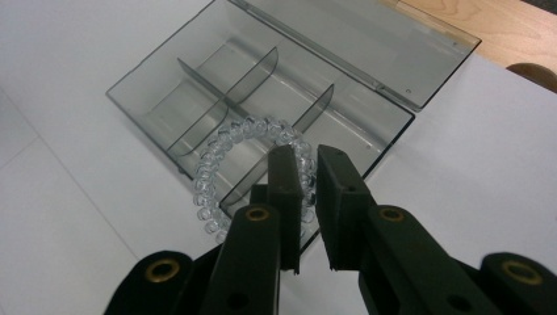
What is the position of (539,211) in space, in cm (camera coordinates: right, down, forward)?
(17.5, 3.7, 19.0)

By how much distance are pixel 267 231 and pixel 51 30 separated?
1.212ft

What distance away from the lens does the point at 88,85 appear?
0.889ft

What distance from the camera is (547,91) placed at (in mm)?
218

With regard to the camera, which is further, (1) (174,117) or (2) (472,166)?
(1) (174,117)

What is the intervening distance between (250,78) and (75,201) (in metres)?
0.175

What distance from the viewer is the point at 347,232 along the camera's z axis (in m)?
0.076

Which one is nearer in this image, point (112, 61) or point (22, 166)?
point (22, 166)

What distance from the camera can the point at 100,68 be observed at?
0.277 metres

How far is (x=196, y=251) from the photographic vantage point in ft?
0.674

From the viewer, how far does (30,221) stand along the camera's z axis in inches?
9.03

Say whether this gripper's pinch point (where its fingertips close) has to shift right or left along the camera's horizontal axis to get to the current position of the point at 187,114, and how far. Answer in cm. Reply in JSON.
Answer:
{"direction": "left", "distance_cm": 8.7}

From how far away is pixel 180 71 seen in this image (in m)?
0.252

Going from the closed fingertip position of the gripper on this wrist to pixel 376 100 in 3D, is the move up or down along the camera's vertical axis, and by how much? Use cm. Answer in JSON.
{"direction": "up", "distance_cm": 5.3}

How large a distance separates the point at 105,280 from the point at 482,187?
27.8cm

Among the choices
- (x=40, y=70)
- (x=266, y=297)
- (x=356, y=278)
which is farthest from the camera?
(x=40, y=70)

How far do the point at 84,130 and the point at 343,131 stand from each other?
226mm

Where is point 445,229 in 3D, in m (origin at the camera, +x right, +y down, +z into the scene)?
(0.114, 0.049, 0.192)

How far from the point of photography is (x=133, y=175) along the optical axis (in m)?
0.232

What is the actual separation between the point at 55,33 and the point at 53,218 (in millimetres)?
202

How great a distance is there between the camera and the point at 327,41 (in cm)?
25.8

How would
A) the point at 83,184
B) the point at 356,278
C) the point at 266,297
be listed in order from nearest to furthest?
the point at 266,297, the point at 356,278, the point at 83,184

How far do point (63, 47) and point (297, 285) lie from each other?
32.4cm

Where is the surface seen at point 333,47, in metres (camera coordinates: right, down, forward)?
(0.049, -0.098, 0.255)

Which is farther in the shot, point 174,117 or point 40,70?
point 40,70

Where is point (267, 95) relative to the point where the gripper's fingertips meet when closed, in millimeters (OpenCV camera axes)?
(-18, -60, 132)

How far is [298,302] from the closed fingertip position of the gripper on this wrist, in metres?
0.116
